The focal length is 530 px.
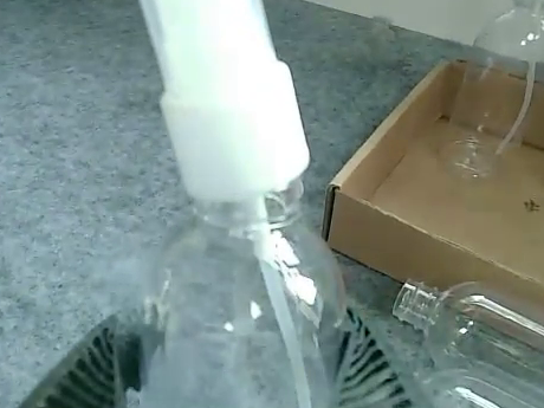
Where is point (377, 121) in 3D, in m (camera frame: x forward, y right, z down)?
(0.365, 0.071, -0.056)

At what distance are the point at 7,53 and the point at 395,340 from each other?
14.94 inches

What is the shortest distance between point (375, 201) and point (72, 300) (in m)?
0.170

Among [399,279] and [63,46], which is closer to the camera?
[399,279]

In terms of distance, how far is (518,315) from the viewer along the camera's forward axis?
220 millimetres

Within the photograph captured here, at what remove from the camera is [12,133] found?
1.159ft

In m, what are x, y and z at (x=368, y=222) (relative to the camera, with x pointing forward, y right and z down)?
(0.249, 0.045, 0.009)

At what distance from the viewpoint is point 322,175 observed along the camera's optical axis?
1.061 feet

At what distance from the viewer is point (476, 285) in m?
0.233

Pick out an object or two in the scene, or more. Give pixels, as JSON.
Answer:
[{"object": "clear bottle", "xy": [239, 287]}]

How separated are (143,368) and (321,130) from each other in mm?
268

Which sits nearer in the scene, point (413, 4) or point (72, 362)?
point (72, 362)

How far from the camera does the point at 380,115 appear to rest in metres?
0.372

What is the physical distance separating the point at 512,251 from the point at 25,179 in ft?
0.915

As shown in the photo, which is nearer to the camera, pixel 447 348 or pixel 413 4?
pixel 447 348

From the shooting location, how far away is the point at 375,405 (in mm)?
94

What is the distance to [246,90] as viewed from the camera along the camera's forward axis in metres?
0.089

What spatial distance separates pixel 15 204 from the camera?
0.993ft
